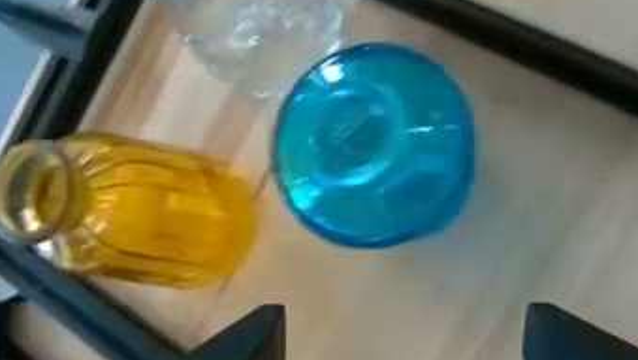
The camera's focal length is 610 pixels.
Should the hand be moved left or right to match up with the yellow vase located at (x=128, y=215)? left
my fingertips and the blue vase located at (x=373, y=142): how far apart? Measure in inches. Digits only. 3.5
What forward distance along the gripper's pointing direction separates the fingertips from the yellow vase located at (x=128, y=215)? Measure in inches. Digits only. 4.4
